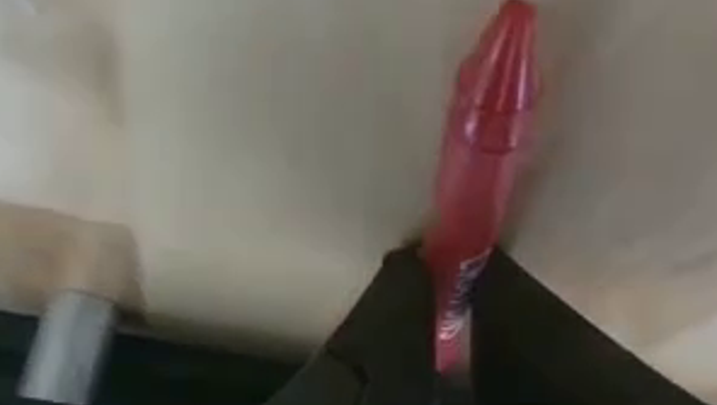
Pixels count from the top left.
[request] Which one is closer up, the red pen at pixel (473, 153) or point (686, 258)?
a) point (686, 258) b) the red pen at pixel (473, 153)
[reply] b
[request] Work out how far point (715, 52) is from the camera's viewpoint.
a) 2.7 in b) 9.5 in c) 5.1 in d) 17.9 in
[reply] a
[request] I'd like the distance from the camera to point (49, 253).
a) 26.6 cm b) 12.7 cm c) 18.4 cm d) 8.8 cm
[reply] b
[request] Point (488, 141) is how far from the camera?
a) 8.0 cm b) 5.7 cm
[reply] a
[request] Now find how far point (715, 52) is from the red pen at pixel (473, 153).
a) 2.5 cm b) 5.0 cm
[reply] a
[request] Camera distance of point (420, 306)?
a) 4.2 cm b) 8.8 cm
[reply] b
